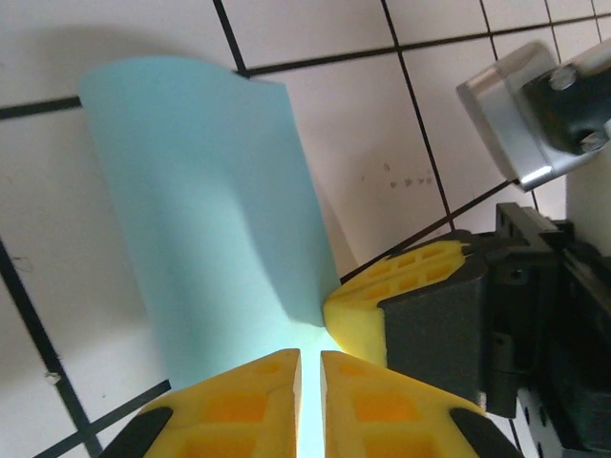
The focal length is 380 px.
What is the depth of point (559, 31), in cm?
32.1
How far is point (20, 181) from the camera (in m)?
0.113
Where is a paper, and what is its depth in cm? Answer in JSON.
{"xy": [198, 145], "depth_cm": 14.2}
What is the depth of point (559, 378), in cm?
11.4
